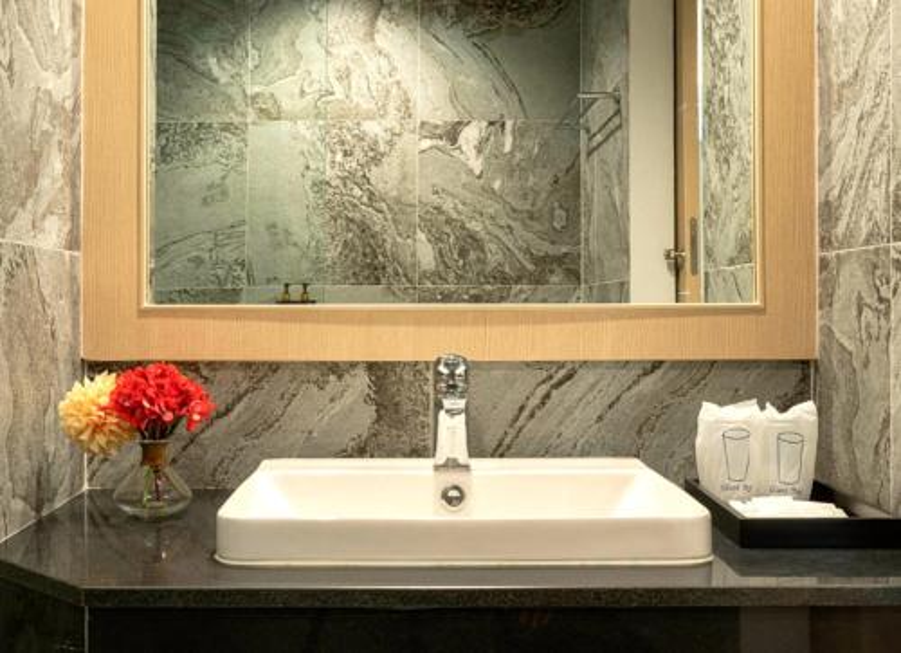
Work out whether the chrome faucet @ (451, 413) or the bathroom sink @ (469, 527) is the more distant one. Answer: The chrome faucet.
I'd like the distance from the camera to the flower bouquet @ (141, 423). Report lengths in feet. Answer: 5.8 feet.
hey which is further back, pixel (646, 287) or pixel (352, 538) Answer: Pixel (646, 287).
